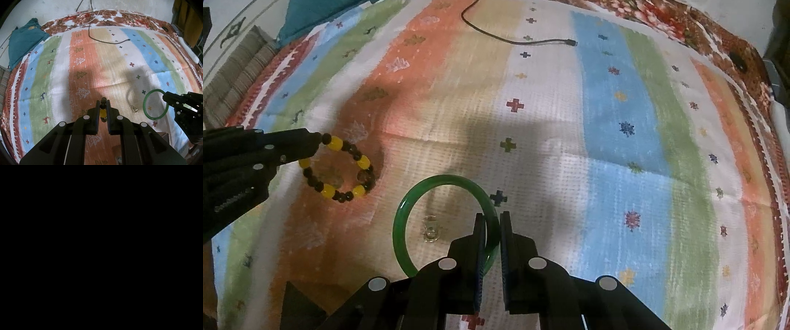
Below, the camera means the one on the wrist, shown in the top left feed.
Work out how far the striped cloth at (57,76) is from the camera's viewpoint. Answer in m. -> About 0.243 meters
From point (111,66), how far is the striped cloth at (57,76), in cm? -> About 19.8 centimeters
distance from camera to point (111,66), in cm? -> About 27.1 centimeters
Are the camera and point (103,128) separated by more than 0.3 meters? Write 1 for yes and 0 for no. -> 0
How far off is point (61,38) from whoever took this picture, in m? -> About 0.361 meters
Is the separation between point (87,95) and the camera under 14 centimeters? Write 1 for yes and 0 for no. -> 0
